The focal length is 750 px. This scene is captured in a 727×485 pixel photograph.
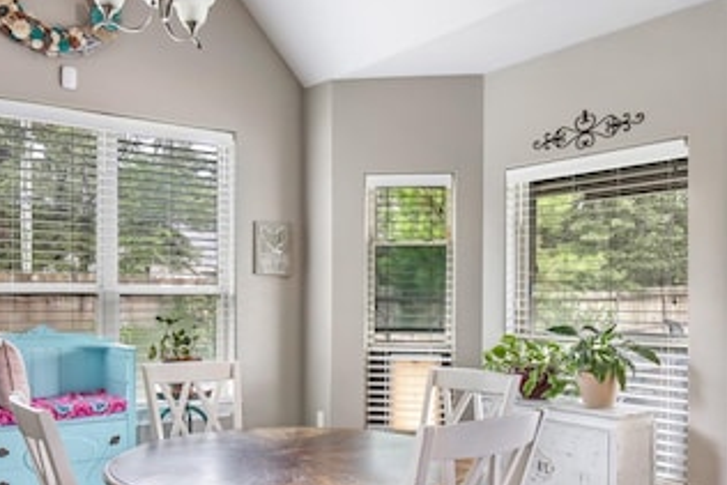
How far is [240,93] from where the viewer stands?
508cm

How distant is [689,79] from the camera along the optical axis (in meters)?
3.94

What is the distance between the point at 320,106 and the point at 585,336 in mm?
2348

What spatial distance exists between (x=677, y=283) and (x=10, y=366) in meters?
3.40

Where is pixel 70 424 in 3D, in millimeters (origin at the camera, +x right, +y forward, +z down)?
(-1497, 3736, 930)

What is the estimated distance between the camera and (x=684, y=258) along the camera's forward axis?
395 cm

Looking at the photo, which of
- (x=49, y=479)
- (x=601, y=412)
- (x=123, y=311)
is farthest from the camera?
(x=123, y=311)

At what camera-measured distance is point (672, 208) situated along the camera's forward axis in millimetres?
4012

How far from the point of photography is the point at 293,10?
16.1 feet

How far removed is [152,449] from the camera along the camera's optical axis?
256 cm

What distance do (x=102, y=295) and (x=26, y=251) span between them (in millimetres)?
501

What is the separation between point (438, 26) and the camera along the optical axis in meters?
4.27

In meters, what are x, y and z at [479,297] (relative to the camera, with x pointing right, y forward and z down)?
(0.75, 4.92, 0.37)

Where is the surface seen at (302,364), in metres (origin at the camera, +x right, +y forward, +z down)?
(-0.44, 5.26, 0.87)

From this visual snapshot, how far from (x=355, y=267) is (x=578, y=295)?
4.82 ft

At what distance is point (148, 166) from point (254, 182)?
0.74 meters

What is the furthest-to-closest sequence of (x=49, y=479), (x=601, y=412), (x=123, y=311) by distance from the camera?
(x=123, y=311), (x=601, y=412), (x=49, y=479)

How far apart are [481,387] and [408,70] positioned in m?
2.53

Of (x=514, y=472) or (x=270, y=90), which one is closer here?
(x=514, y=472)

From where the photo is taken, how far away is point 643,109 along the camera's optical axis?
162 inches

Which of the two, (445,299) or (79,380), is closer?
(79,380)

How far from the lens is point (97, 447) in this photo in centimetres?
383

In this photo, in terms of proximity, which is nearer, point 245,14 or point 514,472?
point 514,472
